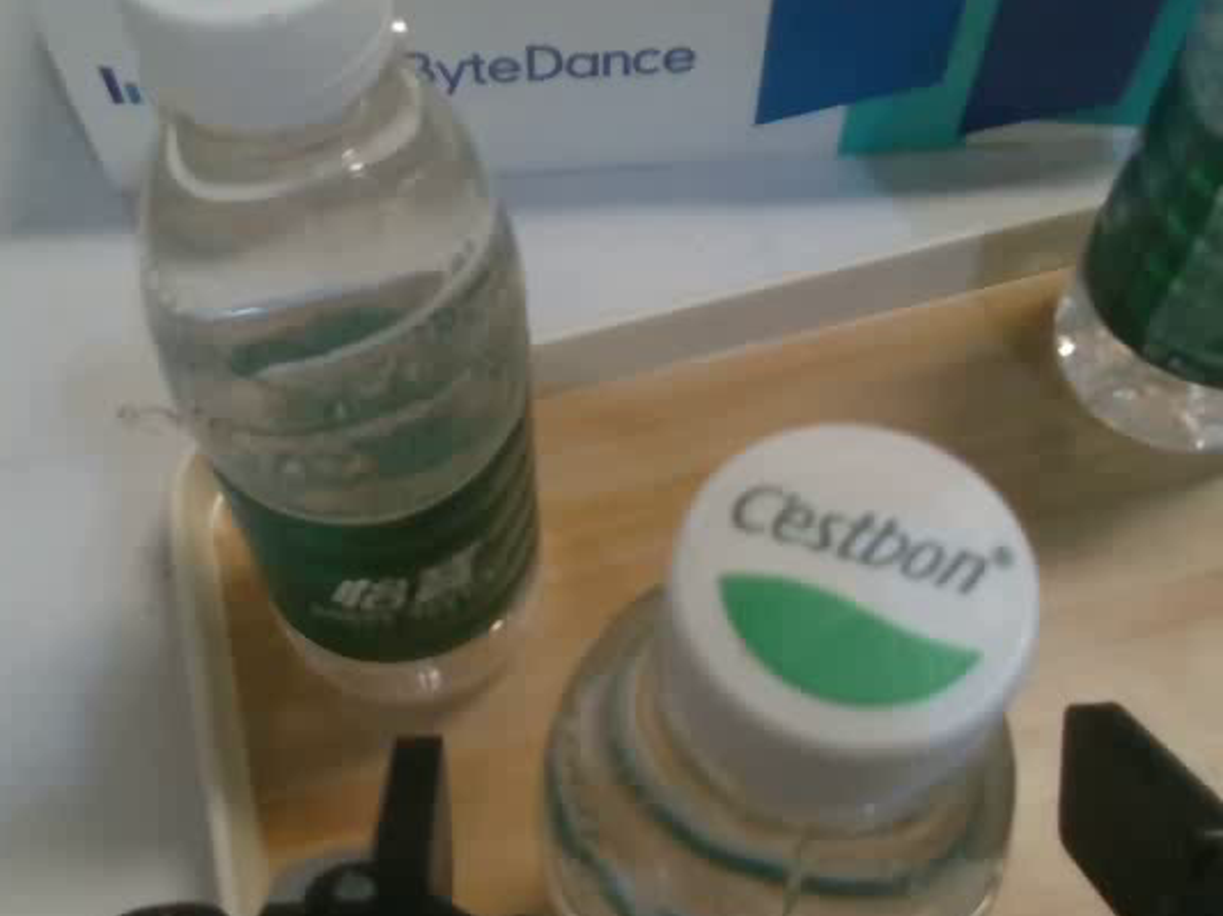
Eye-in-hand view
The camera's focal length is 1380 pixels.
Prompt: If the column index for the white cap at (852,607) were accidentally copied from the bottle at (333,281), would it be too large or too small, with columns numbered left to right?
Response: Too small

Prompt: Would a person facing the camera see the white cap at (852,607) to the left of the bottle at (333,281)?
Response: Yes

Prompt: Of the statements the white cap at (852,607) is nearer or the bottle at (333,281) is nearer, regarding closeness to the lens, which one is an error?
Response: The bottle is nearer

